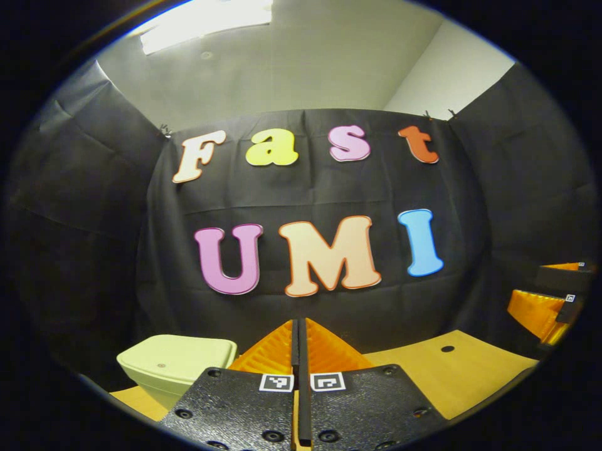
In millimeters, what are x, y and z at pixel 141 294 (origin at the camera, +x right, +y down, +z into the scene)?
(-743, 358, 658)

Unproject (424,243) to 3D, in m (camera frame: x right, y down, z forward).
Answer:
(0.462, 0.074, 0.647)

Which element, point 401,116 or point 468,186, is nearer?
point 468,186

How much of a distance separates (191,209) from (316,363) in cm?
84.2

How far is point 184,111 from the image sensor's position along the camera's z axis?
1.66 meters

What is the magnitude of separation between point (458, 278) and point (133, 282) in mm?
1389

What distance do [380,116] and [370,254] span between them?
2.558 feet

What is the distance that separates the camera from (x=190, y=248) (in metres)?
0.74

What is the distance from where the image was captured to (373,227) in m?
0.69

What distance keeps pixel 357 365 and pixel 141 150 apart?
1126mm

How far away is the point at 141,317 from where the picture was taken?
0.62 metres

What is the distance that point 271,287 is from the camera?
680mm

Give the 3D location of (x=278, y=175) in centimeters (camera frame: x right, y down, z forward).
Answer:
(-8.9, -23.1, 78.0)

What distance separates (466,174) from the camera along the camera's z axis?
0.70 meters

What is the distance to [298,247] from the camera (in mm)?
693

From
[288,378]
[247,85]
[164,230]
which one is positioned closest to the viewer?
[288,378]

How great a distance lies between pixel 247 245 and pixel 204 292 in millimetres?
303

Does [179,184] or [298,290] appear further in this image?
[179,184]

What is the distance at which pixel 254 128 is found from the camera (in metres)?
0.85

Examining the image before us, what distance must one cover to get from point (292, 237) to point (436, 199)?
0.62 m

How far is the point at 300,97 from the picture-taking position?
1.84 m

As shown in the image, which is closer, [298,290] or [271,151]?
[298,290]

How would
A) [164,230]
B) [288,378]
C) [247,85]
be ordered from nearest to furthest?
[288,378] < [164,230] < [247,85]
